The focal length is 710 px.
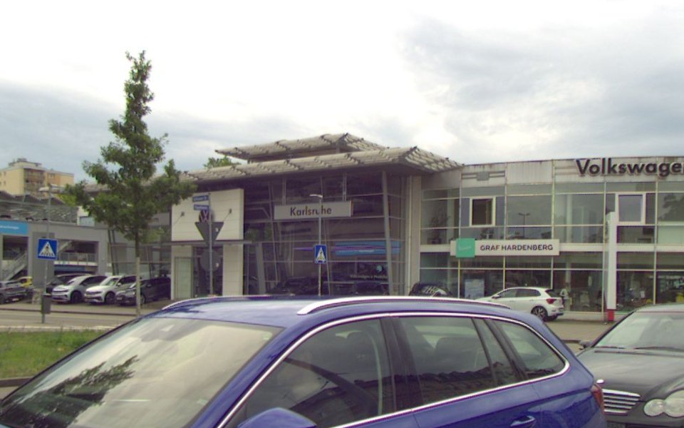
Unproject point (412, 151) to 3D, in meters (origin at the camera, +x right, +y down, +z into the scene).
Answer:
(3.10, -2.65, 32.88)

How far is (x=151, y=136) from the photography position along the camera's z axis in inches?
666

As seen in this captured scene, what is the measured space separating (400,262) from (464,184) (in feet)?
16.6

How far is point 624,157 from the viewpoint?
34.4 meters

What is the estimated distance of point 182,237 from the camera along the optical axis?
4126 centimetres

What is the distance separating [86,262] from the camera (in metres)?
75.7

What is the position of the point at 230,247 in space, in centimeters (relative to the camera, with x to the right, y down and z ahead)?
(-627, 178, 3923)

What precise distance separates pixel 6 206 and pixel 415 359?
79.4m

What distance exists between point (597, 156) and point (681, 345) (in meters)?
27.9

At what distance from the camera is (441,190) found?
39.2m

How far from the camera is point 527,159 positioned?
3550 centimetres

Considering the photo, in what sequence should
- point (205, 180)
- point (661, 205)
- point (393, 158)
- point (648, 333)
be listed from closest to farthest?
point (648, 333), point (393, 158), point (661, 205), point (205, 180)

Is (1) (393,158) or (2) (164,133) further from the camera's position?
(1) (393,158)

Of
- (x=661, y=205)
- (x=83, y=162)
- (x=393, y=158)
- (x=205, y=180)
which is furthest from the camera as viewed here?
(x=205, y=180)

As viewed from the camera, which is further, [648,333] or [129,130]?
[129,130]

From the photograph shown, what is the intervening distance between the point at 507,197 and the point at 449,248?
3.64 meters

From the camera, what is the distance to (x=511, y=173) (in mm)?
35646

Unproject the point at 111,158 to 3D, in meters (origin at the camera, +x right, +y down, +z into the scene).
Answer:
(-5.43, -1.26, 16.35)

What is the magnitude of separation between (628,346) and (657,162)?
29.6 meters

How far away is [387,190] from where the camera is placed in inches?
1524

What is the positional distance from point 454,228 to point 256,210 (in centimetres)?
1146

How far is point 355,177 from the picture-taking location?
4111cm
